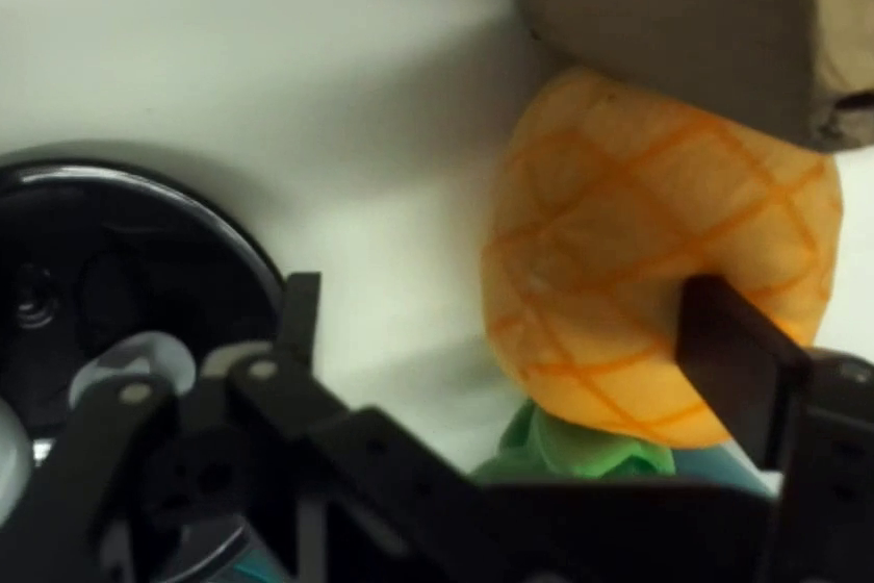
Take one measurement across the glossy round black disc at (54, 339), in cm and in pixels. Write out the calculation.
Physical span ≈ 7.1 cm
Opposite edges: (42, 441), (77, 161)
Span in the image = √((77 - 42)² + (441 - 161)²) = 282 px
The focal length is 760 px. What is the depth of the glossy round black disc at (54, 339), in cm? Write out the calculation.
Distance = focal length × physical span / span in the image = 760 × 7.1 / 282 = 19.1 cm
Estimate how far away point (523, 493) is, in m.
0.093
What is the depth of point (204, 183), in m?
0.198
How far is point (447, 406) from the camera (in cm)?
24.3
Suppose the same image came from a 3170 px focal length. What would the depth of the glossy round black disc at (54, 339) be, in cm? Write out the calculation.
Distance = focal length × physical span / span in the image = 3170 × 7.1 / 282 = 79.8 cm
